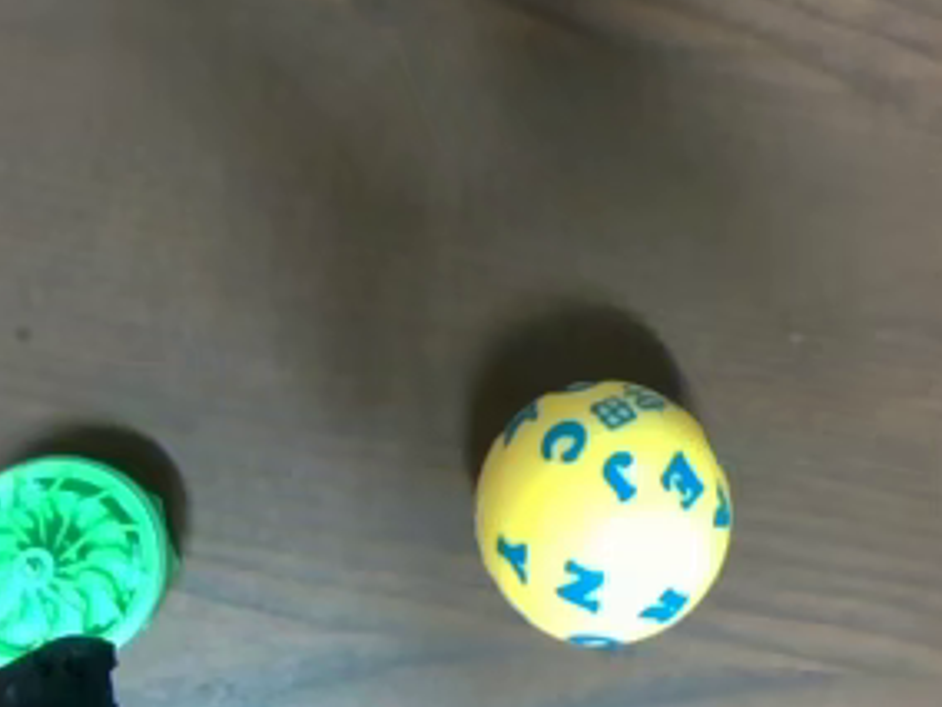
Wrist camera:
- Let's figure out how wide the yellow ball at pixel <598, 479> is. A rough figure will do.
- Close to 6 cm.
